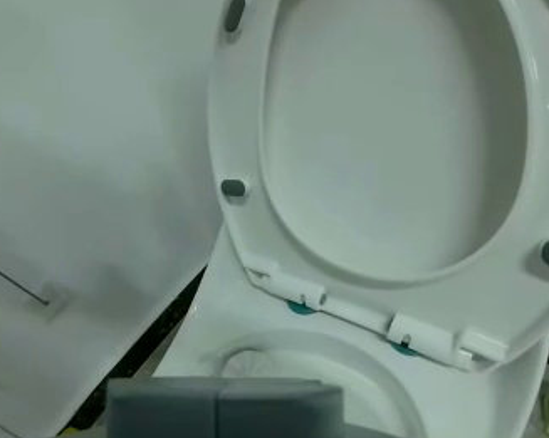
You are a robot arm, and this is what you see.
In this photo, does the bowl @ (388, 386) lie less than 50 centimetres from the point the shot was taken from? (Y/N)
Y
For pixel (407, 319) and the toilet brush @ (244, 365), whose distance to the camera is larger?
The toilet brush @ (244, 365)
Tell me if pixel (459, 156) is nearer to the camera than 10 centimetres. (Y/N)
N
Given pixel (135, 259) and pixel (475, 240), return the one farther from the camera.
Pixel (135, 259)
